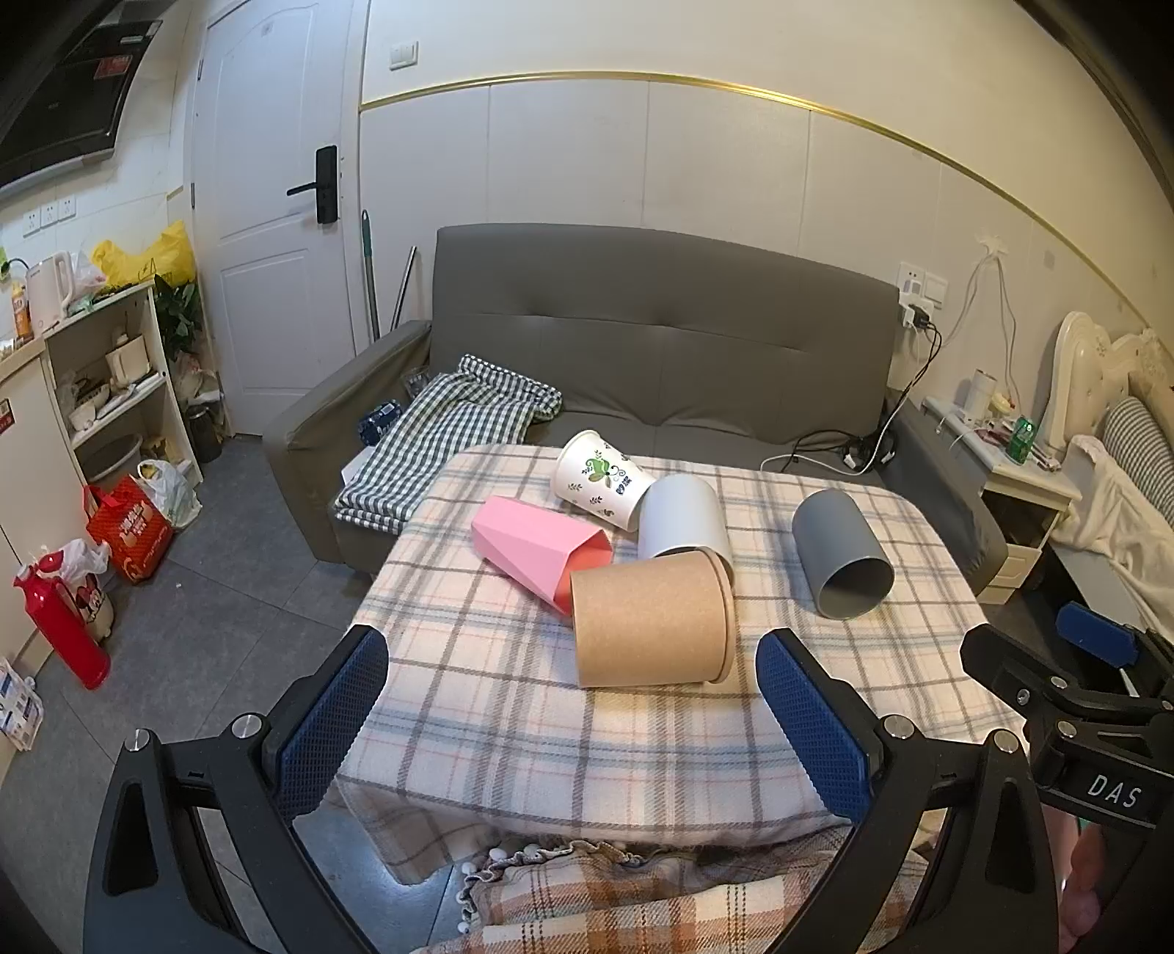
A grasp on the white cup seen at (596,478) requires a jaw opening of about 3 inches.
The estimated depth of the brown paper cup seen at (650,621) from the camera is 9 inches.
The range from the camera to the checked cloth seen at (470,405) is 36 inches.
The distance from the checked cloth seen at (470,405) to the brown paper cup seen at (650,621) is 30 inches.
